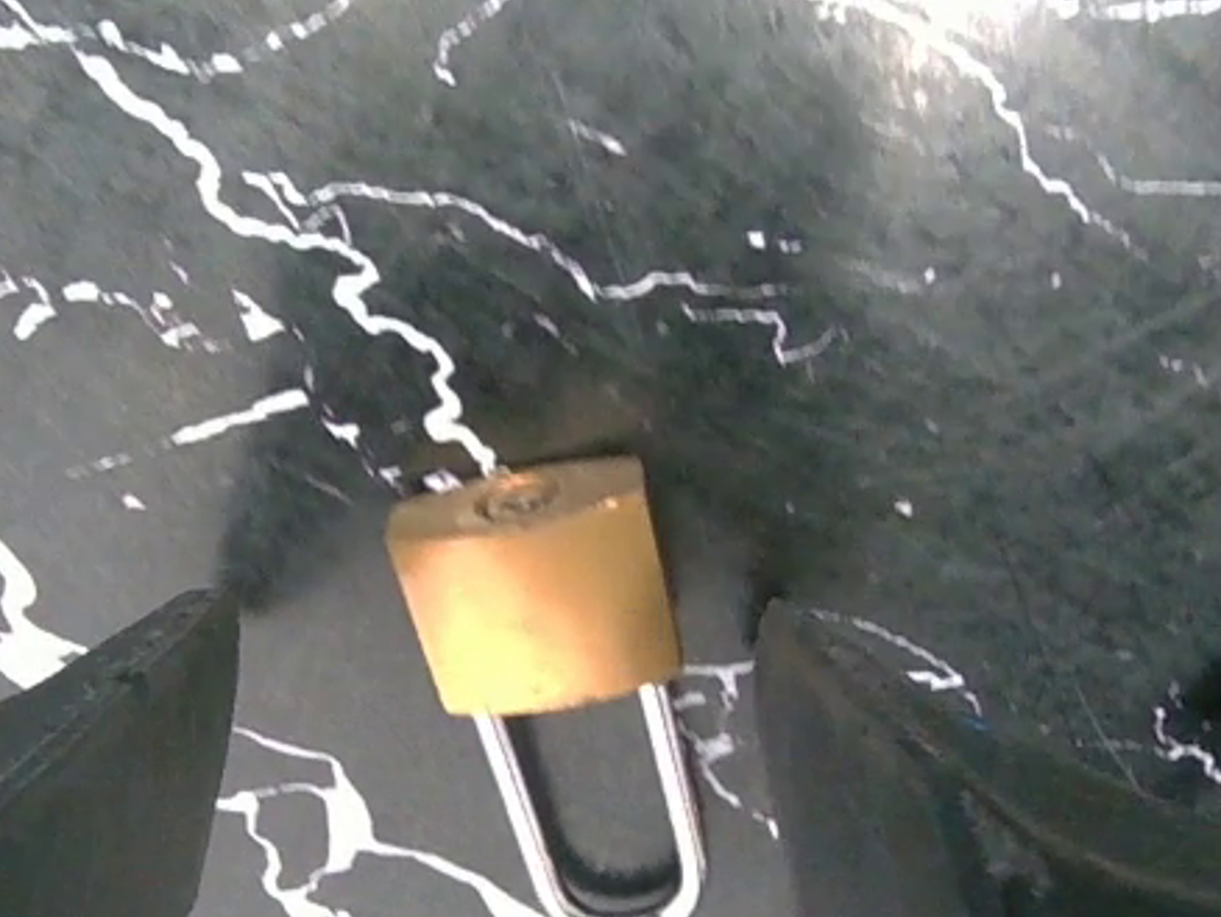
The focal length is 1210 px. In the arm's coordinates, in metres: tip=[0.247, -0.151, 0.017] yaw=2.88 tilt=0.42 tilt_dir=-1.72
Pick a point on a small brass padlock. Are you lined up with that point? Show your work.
Small brass padlock: at (525, 553)
Where the gripper would land: (488, 622)
Offset right in the picture ≈ 0.005 m
Offset up in the picture ≈ 0.017 m
Picture right, in the arm's axes = (cos(yaw), sin(yaw)) = (cos(2.88), sin(2.88)) = (-0.966, 0.259)
Picture up, in the arm's axes = (-sin(yaw), cos(yaw)) = (-0.259, -0.966)
Move = offset right × picture right + offset up × picture up = 0.005 × (-0.966, 0.259) + 0.017 × (-0.259, -0.966) = (-0.009, -0.015) m
Target = tip + move = (0.247, -0.151) + (-0.009, -0.015) = (0.238, -0.166) m
Distance to move = √((-0.009)² + (-0.015)²) = 0.017 m
Lined up (within 0.02 m)? 0.017 < 0.02, so yes
